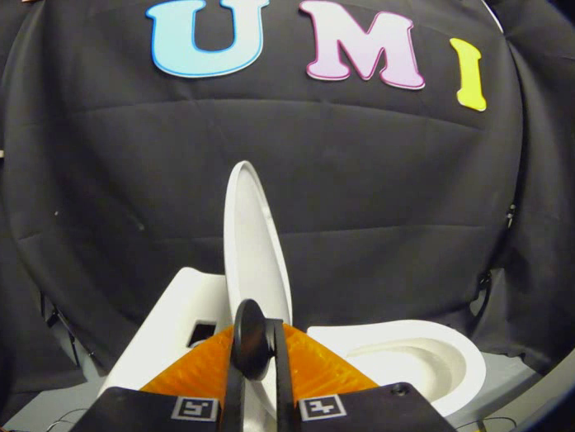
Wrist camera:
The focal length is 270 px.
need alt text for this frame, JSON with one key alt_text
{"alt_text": "Gripper with orange fingers holding a white plate-like object in front of a dark backdrop with colourful letters"}
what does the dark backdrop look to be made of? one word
Fabric
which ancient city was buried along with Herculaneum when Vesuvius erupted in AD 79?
Pompeii
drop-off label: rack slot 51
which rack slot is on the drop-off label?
The drop-off label says rack slot 51.
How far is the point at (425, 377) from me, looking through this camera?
47.5 centimetres
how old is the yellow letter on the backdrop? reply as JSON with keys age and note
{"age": null, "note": "can't tell its age from a photo"}
